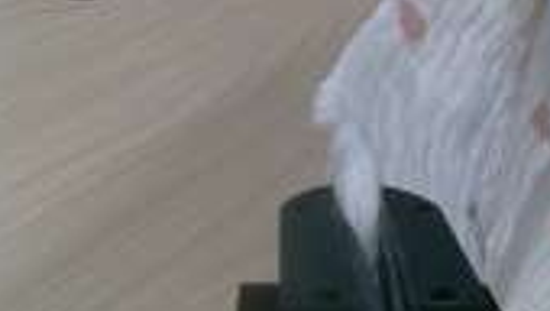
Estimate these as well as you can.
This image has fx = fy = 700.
### The surface at (x=231, y=40) closer than 100cm to the lens? (Y/N)
Y

### Tell me how far it is between the surface at (x=318, y=208) and the surface at (x=192, y=218). [cm] Digits only.
24.4

### What depth does the camera see the surface at (x=247, y=202) at? [cm] Digits only.
36.4

### Can you tell how far the surface at (x=244, y=34) is from the camera? [cm] Digits only.
49.9

### Can you see whether the surface at (x=318, y=208) or the surface at (x=92, y=257) is farther from the camera?
surface at (x=92, y=257)

### From this vantage point, how far off is the surface at (x=192, y=218)? [cm] Digits only.
34.8

### Say the depth of the surface at (x=14, y=150). [cm] Digits only.
36.0

